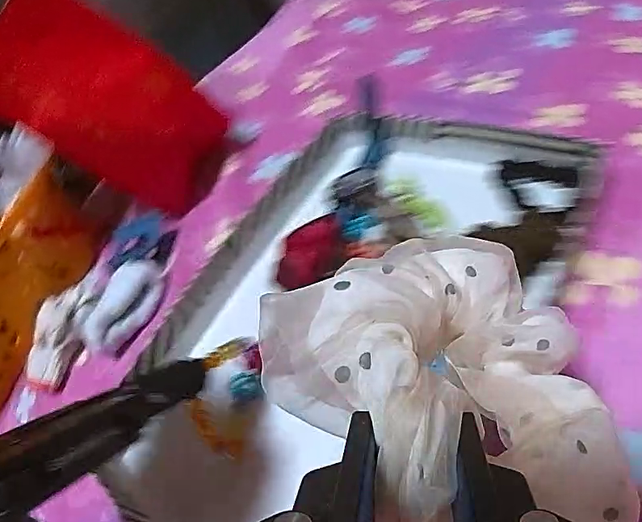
pixel x=186, y=264 z distance from camera - 0.424 m
the dotted scrunchie at x=422, y=327 vs pixel x=608, y=82 nearer - the dotted scrunchie at x=422, y=327
sensor-to-pixel x=532, y=335 distance - 0.126 m
camera range to pixel x=407, y=104 - 0.444 m
lens-to-pixel x=46, y=242 distance - 0.456 m
measured depth of pixel x=295, y=211 - 0.396 m
